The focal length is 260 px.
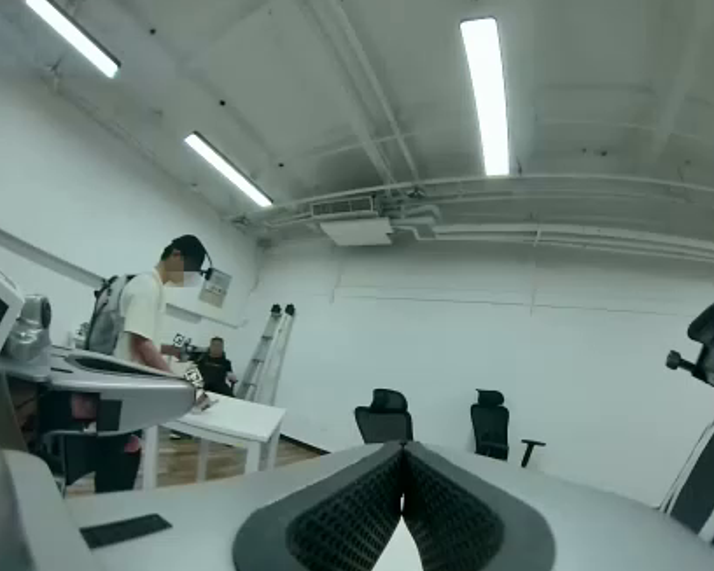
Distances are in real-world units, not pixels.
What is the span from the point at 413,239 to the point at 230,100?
8.677 ft

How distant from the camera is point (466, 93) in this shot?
6.402 feet

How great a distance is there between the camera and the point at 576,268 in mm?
2278

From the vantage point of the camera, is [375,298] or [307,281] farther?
[307,281]

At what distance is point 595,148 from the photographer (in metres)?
1.957

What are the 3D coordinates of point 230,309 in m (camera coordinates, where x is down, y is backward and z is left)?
(0.335, -3.953, 1.953)

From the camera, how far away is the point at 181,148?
115.63 inches

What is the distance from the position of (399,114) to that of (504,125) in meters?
1.228

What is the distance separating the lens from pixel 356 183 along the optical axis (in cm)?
325.2

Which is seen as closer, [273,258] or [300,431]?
[300,431]

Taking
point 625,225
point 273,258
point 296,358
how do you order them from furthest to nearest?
point 273,258 > point 296,358 > point 625,225

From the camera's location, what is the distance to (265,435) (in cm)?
105.9

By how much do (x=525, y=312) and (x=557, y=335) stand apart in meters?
0.406

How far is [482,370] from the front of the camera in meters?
2.372

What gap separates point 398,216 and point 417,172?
53.0 cm

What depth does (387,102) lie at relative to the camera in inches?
83.98

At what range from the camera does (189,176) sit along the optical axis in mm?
3338

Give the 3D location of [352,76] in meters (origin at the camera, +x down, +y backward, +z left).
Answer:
(-1.870, -2.077, 0.103)

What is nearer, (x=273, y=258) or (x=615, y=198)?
(x=615, y=198)

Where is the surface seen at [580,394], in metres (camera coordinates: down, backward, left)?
(1.023, -1.815, -2.093)

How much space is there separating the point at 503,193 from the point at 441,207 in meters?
0.758

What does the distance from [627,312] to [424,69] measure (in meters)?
3.062

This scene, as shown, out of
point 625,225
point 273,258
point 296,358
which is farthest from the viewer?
point 273,258
